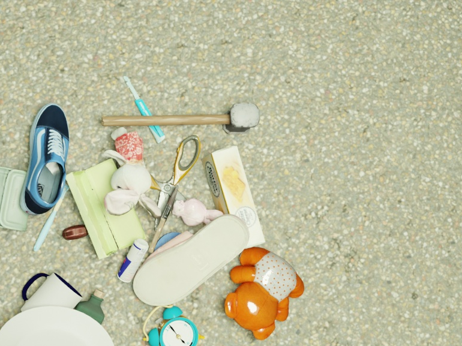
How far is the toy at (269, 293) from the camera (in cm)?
116.8
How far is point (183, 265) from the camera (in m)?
1.095
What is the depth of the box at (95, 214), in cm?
114.2
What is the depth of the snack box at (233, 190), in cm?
115.1
